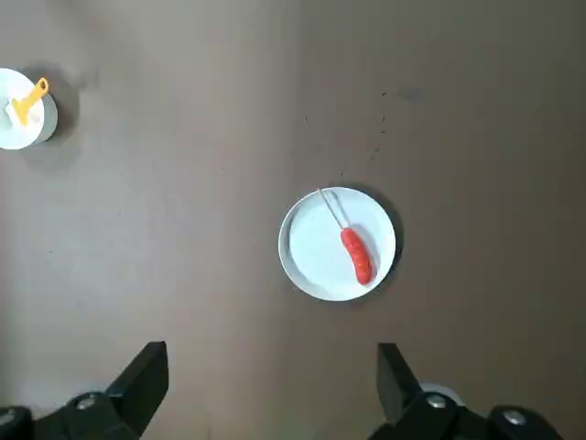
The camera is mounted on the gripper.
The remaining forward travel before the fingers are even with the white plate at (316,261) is 41.9 centimetres.
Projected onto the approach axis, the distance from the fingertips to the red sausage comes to 38.9 centimetres.
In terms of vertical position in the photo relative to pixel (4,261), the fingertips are further down.
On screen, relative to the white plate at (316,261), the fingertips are lower.
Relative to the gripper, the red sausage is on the right.
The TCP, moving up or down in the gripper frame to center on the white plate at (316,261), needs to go 5.9 centimetres down.
